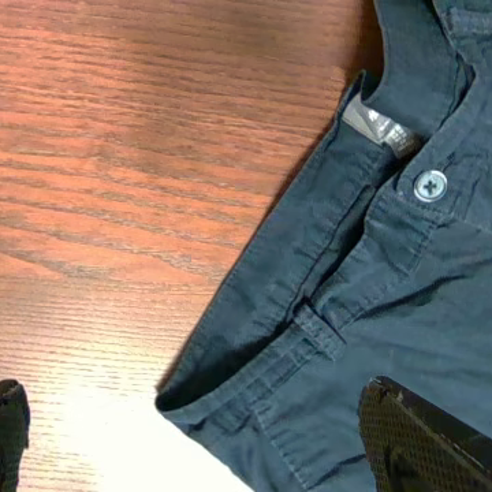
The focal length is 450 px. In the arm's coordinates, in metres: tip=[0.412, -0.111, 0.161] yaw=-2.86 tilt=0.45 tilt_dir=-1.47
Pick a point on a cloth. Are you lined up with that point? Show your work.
Cloth: at (429, 274)
Spot straight below the gripper: (168, 298)
Gap right in the image ≈ 0.160 m
Gap up in the image ≈ 0.016 m
Image right, in the arm's axes = (cos(yaw), sin(yaw)) = (cos(-2.86), sin(-2.86)) = (-0.961, -0.278)
Image up, in the arm's axes = (-sin(yaw), cos(yaw)) = (0.278, -0.961)
Move = gap right * image right + gap up * image up = 0.160 * (-0.961, -0.278) + 0.016 * (0.278, -0.961) = (-0.149, -0.060) m
Goal = tip + move = (0.412, -0.111) + (-0.149, -0.060) = (0.263, -0.171) m
Distance to move = sqrt((-0.149)^2 + (-0.060)^2) = 0.161 m
Lined up (within 0.02 m)? 0.161 >= 0.02, so no
